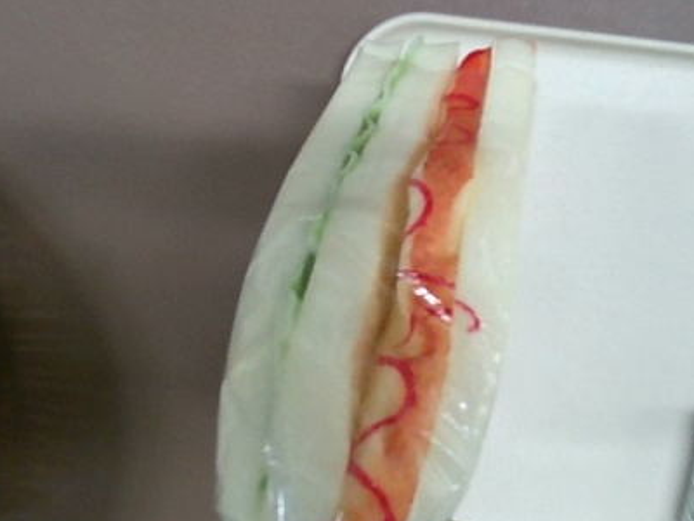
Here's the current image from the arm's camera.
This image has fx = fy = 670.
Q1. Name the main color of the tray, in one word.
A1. White

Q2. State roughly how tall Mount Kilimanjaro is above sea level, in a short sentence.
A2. Mount Kilimanjaro is about 5,895 meters tall.

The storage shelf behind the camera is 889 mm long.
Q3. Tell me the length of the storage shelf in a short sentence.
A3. The storage shelf is 889 mm long.

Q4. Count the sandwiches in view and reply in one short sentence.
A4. There is one sandwich.

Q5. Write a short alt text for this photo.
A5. A sandwich in clear wrapping rests on a tray.

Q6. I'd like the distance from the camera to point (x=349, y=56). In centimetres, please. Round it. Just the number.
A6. 28

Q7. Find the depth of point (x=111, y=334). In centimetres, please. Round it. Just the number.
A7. 33

